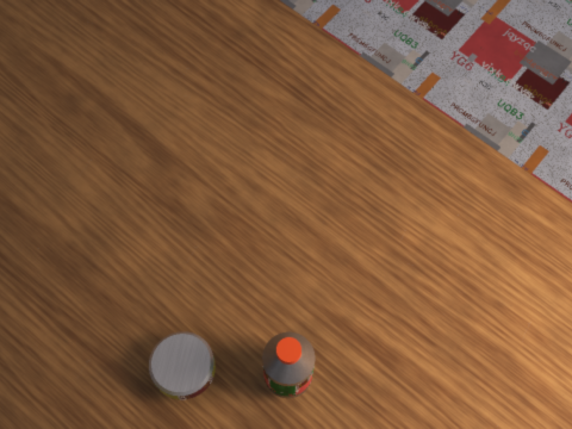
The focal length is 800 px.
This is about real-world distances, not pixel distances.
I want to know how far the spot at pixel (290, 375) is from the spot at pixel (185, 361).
15.6 cm.

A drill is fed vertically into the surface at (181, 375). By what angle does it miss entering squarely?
0°.

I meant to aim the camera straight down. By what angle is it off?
23°.

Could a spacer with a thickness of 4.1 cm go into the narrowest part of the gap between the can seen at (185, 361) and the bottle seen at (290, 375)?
Yes.

